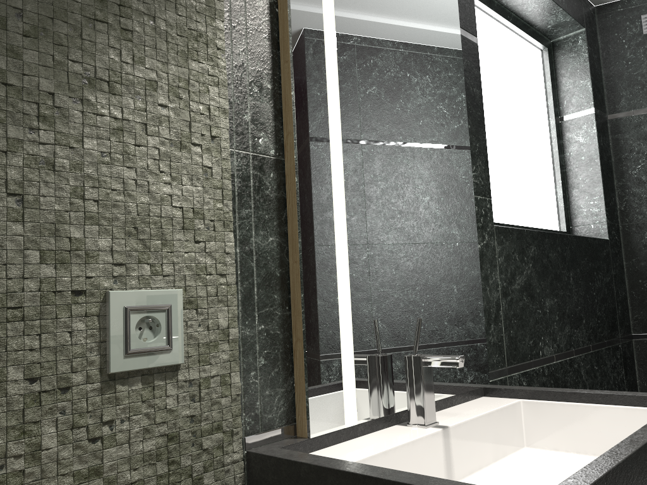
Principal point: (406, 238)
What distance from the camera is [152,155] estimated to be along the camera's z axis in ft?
3.16

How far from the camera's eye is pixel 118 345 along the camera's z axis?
87 cm

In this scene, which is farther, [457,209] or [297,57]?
[457,209]

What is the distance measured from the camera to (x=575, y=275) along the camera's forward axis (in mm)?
2292

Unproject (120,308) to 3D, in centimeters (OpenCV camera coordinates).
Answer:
(-46, 11, 88)

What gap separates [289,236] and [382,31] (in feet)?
2.05

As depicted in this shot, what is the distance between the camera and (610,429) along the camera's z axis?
4.40ft

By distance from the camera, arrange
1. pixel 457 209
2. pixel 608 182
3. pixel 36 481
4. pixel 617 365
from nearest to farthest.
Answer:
pixel 36 481
pixel 457 209
pixel 617 365
pixel 608 182

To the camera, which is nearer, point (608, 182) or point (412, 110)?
point (412, 110)

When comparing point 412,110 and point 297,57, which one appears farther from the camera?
point 412,110

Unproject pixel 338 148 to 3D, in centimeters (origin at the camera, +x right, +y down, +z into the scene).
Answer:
(-15, -20, 126)

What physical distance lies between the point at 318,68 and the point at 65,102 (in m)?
0.53

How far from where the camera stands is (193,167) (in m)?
1.02

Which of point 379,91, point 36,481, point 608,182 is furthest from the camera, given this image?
point 608,182

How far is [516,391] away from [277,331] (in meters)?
0.72

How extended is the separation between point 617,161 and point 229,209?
7.49 feet

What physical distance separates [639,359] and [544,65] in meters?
1.55

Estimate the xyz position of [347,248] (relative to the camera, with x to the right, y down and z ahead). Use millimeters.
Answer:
(-133, 23, 1239)

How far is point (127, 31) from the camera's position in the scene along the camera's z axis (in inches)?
37.9

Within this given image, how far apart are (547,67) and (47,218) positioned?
2522 millimetres

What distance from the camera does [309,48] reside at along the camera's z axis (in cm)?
123

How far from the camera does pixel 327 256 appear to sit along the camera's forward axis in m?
1.19

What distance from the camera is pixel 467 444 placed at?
1285 mm
